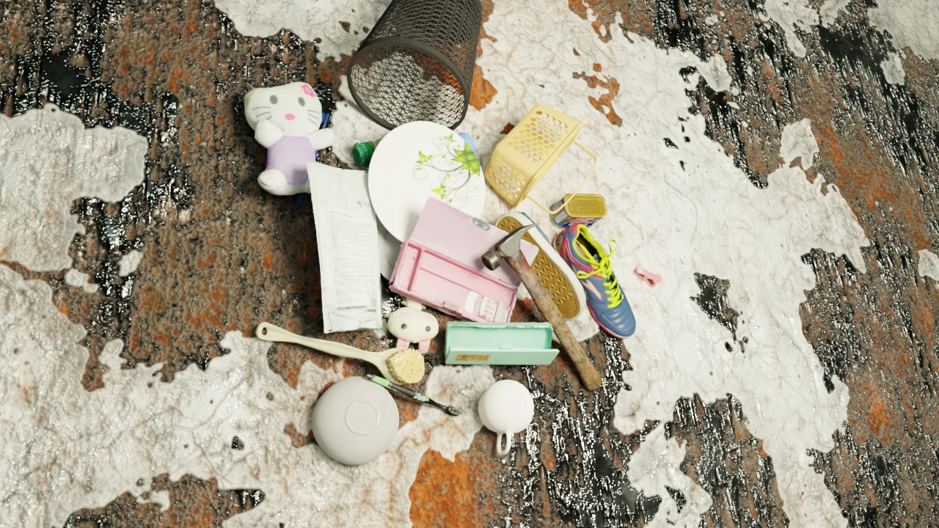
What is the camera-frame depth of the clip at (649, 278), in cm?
135.8
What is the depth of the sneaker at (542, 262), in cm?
125.4
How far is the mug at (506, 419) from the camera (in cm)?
112.3
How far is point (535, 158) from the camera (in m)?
1.220
